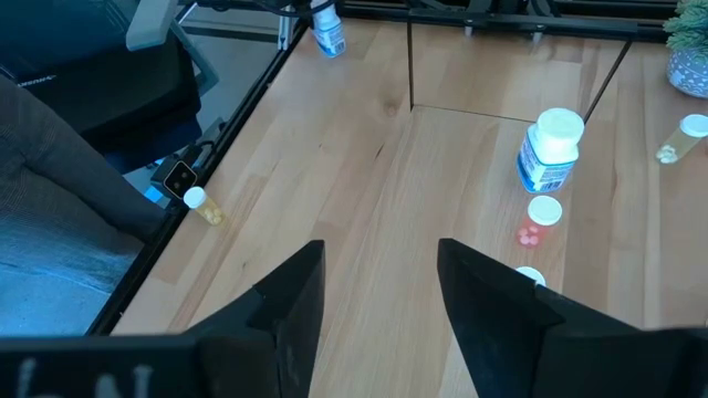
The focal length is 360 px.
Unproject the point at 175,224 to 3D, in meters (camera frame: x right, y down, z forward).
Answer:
(-0.248, 0.040, 0.503)

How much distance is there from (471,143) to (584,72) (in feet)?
0.80

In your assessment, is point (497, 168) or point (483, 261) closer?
point (483, 261)

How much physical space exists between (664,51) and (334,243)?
1.807 feet

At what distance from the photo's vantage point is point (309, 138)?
542mm

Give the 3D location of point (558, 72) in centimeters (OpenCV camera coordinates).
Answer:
(30.8, -18.5, 52.9)

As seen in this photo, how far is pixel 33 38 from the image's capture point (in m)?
1.08

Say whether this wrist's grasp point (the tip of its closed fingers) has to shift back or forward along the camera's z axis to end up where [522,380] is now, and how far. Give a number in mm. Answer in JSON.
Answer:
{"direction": "back", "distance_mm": 43}

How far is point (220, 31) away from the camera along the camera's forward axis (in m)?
2.17

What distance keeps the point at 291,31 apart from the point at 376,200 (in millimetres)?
400

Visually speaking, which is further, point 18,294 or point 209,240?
point 18,294

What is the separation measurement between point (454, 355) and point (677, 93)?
47.0 centimetres

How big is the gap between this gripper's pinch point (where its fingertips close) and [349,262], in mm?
326

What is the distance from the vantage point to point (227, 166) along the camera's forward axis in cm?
54.2

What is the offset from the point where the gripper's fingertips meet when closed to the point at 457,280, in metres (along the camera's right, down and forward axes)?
(0.017, 0.003, -0.016)

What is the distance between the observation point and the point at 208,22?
2.23m

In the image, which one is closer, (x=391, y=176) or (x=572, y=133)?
(x=572, y=133)

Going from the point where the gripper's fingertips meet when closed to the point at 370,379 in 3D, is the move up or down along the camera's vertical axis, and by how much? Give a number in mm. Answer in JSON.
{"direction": "down", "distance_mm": 147}

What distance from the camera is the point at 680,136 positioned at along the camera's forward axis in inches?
15.31

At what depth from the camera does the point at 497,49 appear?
576mm

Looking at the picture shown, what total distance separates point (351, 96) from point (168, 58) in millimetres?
724

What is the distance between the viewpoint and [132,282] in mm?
462

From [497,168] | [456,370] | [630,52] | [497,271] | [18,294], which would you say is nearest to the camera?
[497,271]

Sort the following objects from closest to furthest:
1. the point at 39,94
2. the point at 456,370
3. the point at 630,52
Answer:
the point at 456,370
the point at 630,52
the point at 39,94

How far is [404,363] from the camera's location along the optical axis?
0.33 metres

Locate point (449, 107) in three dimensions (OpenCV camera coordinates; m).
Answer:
(0.145, -0.131, 0.527)

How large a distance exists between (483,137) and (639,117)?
22.2 cm
